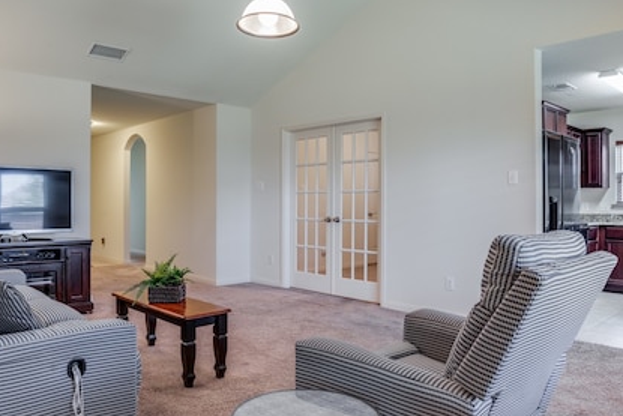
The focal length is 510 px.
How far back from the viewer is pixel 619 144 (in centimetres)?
674

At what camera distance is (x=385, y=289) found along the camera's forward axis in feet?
16.8

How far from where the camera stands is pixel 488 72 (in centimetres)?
443

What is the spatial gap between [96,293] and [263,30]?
384 cm

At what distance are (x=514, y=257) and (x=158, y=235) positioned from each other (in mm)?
6766

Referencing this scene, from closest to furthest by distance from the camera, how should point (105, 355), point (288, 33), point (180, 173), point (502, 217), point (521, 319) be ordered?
point (521, 319) < point (105, 355) < point (288, 33) < point (502, 217) < point (180, 173)

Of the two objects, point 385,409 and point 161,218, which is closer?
point 385,409

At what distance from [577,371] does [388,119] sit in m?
2.81

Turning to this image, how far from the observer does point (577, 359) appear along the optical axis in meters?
3.51

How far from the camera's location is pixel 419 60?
16.0 feet

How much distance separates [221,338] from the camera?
118 inches

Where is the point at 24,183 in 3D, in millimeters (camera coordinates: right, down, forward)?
(-2697, -225, 4737)

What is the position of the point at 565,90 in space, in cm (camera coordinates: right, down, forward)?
(274, -127, 566)

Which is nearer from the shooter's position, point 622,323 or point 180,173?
point 622,323

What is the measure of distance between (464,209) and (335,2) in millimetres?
2407

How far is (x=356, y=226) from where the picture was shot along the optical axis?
5610 mm

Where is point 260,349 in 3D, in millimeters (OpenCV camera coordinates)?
(-365, 1003, 3616)

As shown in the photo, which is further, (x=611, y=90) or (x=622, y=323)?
(x=611, y=90)

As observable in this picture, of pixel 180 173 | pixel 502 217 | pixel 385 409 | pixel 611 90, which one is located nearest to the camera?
pixel 385 409

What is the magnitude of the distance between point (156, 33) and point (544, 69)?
12.0ft

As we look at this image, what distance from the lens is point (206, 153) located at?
660cm

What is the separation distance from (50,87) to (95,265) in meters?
3.95

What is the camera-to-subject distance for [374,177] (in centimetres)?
542
